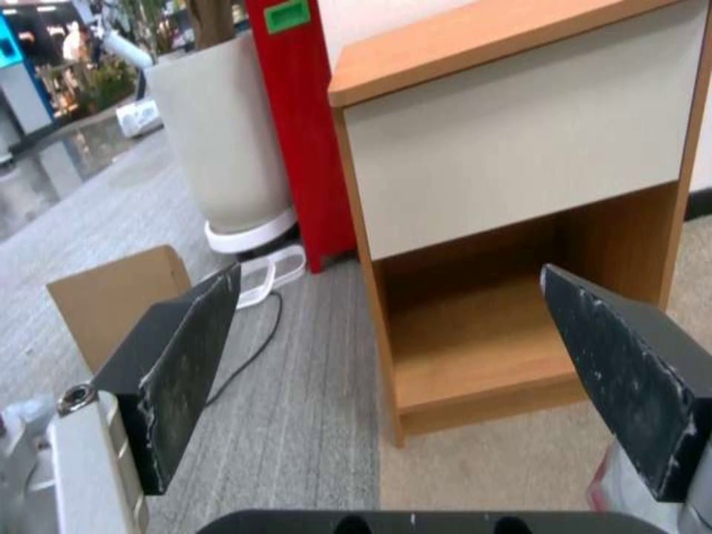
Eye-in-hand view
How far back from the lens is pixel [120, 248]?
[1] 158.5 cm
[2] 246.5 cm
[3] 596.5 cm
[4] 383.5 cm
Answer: [1]
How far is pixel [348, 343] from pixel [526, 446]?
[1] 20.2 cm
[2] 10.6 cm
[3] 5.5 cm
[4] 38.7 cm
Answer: [4]
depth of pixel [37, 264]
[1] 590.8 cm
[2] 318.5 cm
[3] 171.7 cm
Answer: [3]
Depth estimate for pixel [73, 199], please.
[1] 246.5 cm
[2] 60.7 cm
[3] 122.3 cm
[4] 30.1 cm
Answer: [1]
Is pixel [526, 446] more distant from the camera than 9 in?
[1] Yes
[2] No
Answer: [1]
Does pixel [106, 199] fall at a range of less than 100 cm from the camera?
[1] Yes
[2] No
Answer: [2]
